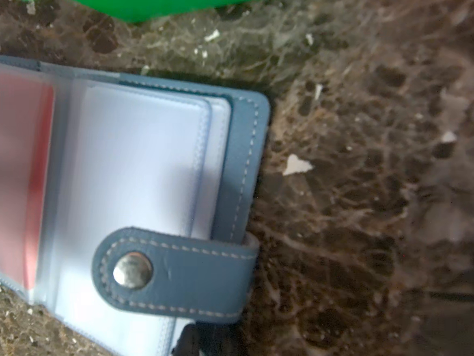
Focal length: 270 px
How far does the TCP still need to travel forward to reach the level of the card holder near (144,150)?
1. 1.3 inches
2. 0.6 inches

1

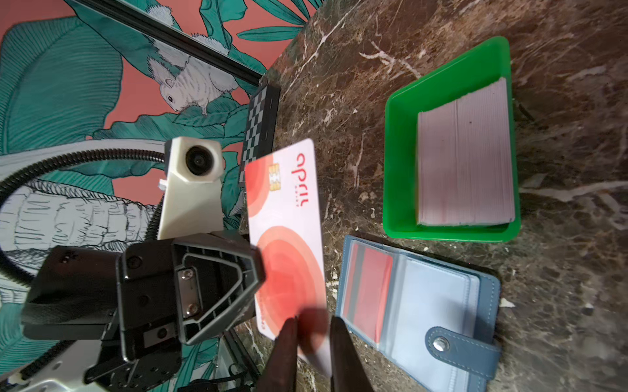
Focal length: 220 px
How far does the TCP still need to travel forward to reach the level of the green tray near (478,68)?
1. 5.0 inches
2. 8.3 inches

1

